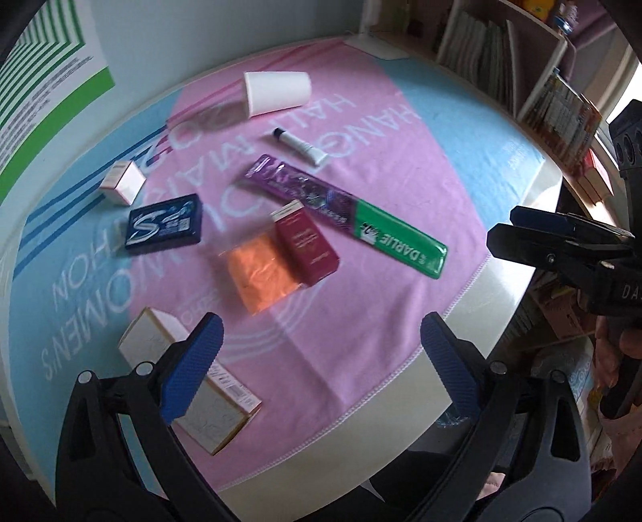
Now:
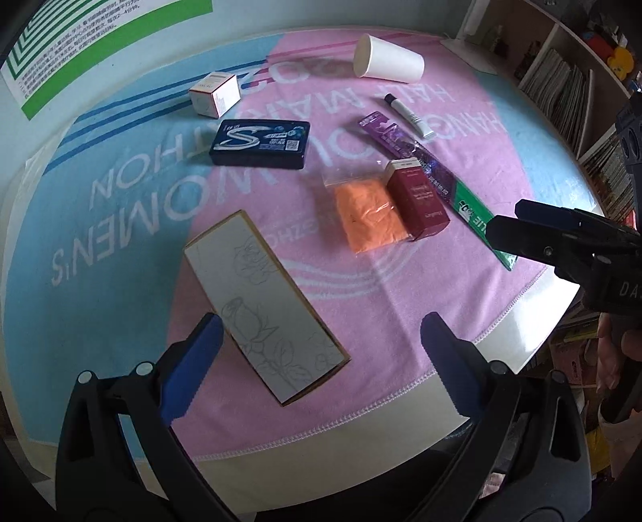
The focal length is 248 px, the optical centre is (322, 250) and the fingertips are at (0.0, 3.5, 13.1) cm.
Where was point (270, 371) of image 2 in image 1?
[195, 431]
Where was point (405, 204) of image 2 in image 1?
[292, 254]
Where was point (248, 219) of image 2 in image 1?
[153, 315]
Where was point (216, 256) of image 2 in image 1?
[138, 349]
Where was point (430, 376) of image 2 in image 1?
[358, 408]
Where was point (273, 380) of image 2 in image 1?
[199, 437]
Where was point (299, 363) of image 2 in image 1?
[212, 423]
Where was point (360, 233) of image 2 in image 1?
[252, 296]
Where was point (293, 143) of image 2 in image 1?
[185, 222]
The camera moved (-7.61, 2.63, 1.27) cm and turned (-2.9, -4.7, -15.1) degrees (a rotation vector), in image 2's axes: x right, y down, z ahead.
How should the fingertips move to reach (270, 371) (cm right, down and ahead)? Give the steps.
In image 1: (195, 431)
Lens distortion: too large to triangulate
Depth: about 11.9 cm
Right of the camera: about -2.8 cm
Down from the camera: about 6.4 cm
From the fingertips = (right, down, depth) - fingertips = (-2.8, 6.4, 11.9) - (0.0, 3.5, 13.1) = (-2.8, 2.9, -1.2) cm
Between the fingers? no
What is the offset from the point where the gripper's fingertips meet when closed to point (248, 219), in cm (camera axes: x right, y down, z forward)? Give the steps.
In image 1: (153, 315)
Lens distortion: too large to triangulate
Depth: about 14.8 cm
Right of the camera = (x - centre x) * depth / focal length = (248 - 322) * 14.8 / 248 = -4.4 cm
Down from the camera = (y - centre y) * depth / focal length = (219 - 250) * 14.8 / 248 = -1.9 cm
From the fingertips = (right, down, depth) - fingertips = (-4.4, -1.9, 14.8) - (0.0, 3.5, 13.1) = (-4.4, -5.4, 1.7) cm
Between the fingers? no
